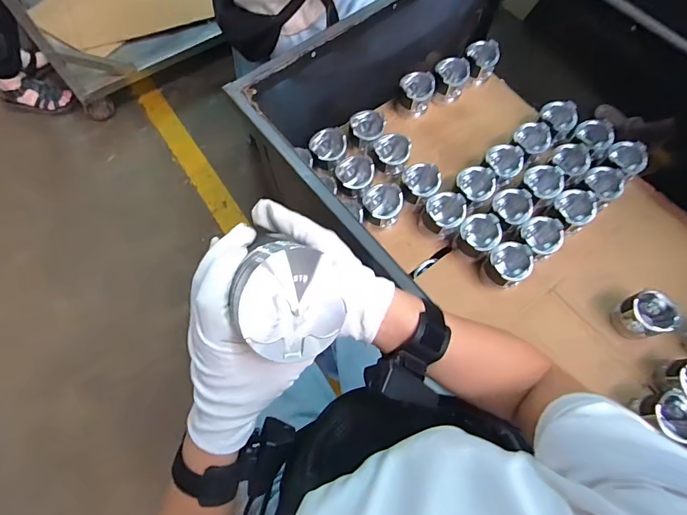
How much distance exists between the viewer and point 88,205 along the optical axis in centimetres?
133.1

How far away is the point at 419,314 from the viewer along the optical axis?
365mm

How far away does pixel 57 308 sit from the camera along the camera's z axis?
1188 mm

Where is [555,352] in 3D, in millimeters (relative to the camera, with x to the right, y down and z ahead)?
(456, 203, 871)

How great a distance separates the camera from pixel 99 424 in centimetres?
116.8

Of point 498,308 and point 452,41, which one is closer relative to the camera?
point 498,308

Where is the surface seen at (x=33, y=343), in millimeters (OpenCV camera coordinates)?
(-873, 242, 1143)

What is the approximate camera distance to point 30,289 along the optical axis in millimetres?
1166

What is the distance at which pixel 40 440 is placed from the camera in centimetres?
110.2

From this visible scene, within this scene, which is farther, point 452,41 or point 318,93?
point 452,41

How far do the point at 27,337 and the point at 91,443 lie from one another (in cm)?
34.9

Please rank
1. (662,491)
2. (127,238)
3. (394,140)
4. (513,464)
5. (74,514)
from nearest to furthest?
(662,491) < (513,464) < (394,140) < (74,514) < (127,238)

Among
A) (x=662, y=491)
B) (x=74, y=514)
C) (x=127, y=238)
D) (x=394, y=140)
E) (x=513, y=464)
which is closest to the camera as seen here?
(x=662, y=491)

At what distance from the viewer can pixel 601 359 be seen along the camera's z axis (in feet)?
2.715

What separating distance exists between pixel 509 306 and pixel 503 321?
0.037 m

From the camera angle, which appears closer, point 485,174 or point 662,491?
point 662,491

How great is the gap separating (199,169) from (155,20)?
51.7cm

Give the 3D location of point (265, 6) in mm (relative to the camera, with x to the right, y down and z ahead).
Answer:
(-154, -497, 794)

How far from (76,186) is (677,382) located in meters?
1.687

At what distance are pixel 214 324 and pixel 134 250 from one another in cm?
118.3

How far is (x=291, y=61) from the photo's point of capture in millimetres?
734

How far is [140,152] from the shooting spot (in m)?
1.422

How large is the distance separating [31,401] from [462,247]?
1.212 meters
